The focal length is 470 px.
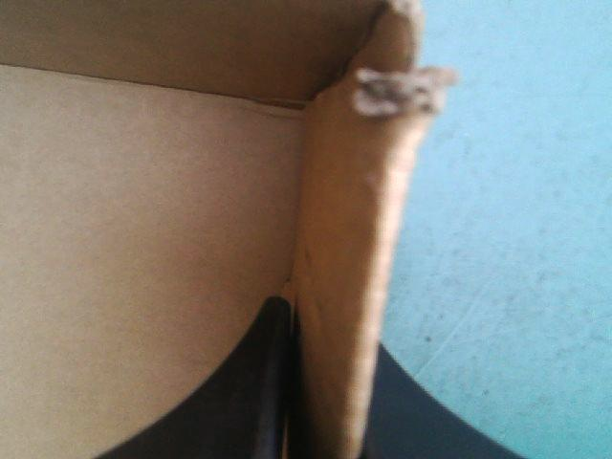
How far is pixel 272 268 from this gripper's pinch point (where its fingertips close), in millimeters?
48

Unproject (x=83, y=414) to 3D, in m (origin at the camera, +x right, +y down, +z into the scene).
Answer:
(-0.077, 0.072, 0.167)

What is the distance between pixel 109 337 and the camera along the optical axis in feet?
0.542

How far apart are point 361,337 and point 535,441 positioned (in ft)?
0.456

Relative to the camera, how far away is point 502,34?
0.166 m

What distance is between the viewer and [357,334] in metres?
0.087

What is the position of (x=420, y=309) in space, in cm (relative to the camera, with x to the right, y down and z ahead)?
(4.2, 3.7, 17.4)

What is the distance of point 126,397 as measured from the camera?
16.7 cm

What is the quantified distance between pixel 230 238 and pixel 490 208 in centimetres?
9.4

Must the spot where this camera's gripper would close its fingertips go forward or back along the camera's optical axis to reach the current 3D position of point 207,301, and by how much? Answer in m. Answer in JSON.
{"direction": "forward", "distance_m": 0.044}

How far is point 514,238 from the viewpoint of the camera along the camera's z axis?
0.569 ft

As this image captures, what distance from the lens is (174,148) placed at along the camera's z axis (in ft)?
0.529

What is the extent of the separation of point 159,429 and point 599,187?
17.1 cm

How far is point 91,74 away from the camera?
0.153m

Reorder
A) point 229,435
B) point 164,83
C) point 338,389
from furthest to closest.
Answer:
point 164,83 → point 338,389 → point 229,435

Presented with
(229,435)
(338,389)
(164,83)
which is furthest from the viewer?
(164,83)

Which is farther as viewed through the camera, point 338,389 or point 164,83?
point 164,83

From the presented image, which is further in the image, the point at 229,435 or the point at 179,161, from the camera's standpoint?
the point at 179,161

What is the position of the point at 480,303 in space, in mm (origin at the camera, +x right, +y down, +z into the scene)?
(65, 35, 175)

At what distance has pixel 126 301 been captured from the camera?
165 millimetres

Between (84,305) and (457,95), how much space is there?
14.9cm

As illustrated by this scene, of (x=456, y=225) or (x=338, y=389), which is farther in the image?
(x=456, y=225)

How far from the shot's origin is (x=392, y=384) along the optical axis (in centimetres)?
8.1

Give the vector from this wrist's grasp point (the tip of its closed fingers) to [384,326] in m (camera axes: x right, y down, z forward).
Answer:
(0.028, 0.011, 0.051)

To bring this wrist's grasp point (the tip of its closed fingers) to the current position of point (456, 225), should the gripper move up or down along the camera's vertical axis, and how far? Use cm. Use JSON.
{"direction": "up", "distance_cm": 2.6}

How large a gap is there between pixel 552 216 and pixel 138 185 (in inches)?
5.82

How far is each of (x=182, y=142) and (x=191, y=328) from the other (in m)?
0.065
